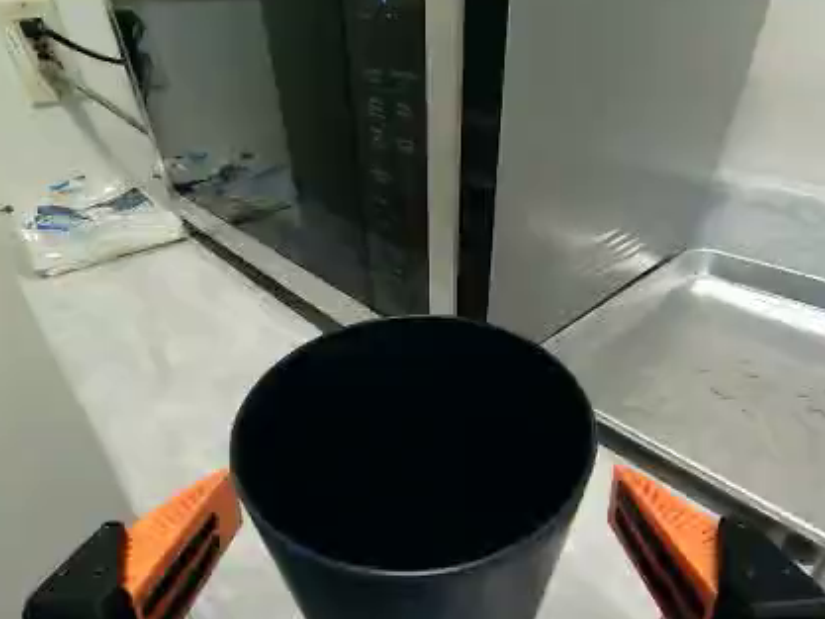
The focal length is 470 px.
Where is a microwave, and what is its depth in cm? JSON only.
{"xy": [430, 95], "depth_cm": 22.2}
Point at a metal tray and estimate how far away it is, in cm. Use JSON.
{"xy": [800, 392], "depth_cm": 36.0}
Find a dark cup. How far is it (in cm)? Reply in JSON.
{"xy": [412, 453], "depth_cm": 17.7}
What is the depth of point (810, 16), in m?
0.410
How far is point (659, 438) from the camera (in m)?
0.325
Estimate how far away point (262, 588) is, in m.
0.259
